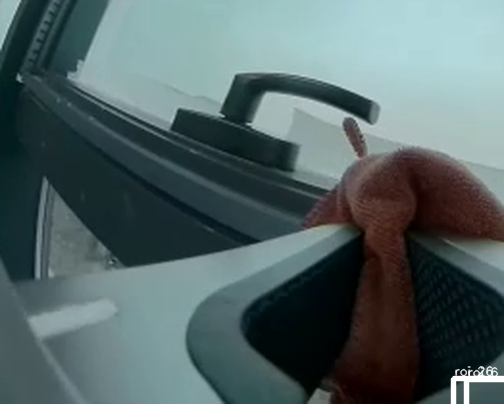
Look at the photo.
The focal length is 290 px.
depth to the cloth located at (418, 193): 9.0 cm
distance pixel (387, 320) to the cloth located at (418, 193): 4.8 cm
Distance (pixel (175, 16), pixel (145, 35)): 5.8 cm
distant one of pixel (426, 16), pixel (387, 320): Pixel (426, 16)
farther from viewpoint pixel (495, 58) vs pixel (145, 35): Pixel (145, 35)
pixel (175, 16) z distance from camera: 32.8 cm
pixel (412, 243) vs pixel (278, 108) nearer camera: Pixel (412, 243)
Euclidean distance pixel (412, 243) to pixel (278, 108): 17.6 cm
